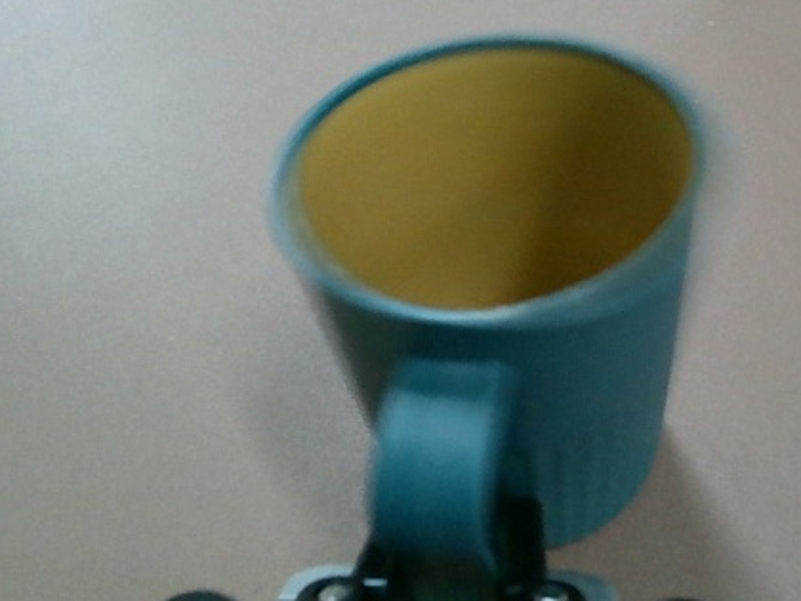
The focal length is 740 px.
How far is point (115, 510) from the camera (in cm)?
20.5
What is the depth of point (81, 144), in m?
0.34
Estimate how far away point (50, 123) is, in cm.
35.1
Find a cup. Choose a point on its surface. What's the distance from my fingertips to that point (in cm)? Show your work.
Where the fingertips would meet: at (461, 568), depth ~ 16.4 cm
Cup: at (487, 195), depth ~ 17.8 cm
Ahead = object depth - fingertip depth = 17.8 - 16.4 = 1.4 cm
Right of the fingertips ~ 0.5 cm
Down from the fingertips ~ -8.5 cm
Distance = sqrt(ahead**2 + right**2 + down**2) = sqrt(1.4**2 + 0.5**2 + (-8.5)**2) = 8.6 cm
